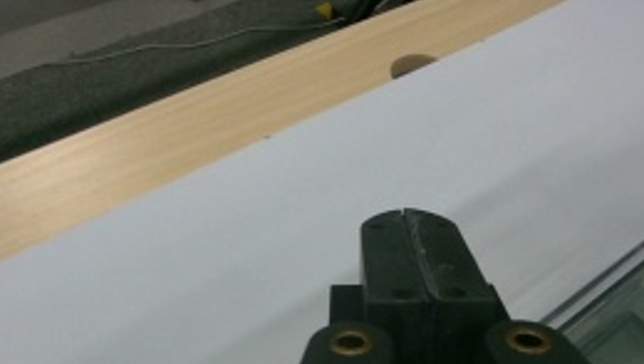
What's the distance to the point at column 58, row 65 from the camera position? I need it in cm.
151.0 cm
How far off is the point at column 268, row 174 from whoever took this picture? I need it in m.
0.338 m
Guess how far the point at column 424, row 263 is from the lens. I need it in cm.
8.8 cm
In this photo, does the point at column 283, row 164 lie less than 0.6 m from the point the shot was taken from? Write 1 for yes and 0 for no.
1
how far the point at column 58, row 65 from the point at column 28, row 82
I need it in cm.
9.0 cm
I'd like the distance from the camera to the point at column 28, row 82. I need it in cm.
146.3 cm
